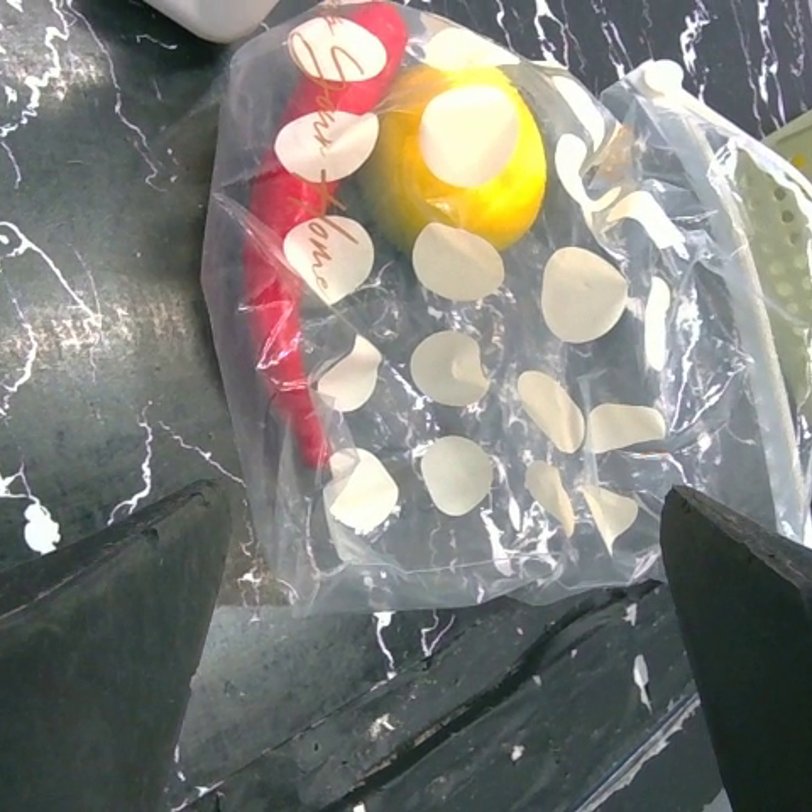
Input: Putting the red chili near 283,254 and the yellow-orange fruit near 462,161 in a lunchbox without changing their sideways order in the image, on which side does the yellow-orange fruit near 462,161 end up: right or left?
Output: Right
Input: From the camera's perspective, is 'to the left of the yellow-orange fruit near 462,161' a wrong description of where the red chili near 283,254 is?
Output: No
